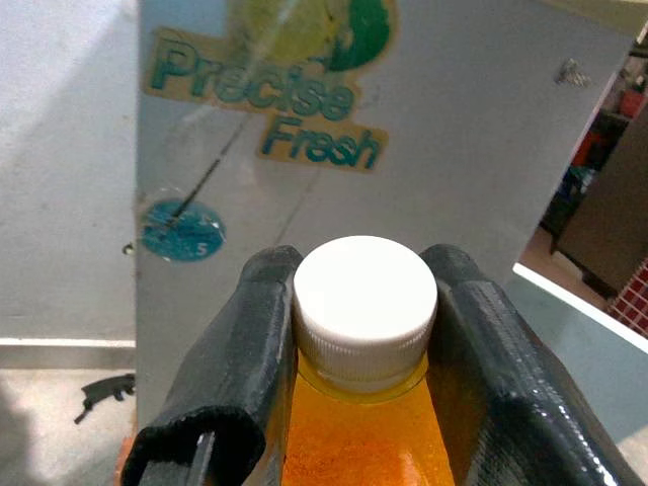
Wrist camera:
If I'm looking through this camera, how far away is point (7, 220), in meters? 0.811 meters
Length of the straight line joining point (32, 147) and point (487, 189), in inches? 31.4 inches
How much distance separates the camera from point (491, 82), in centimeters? 34.8 centimeters
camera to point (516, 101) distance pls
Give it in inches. 14.4 inches
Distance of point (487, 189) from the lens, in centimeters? 41.1 centimeters
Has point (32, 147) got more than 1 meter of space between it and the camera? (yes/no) no
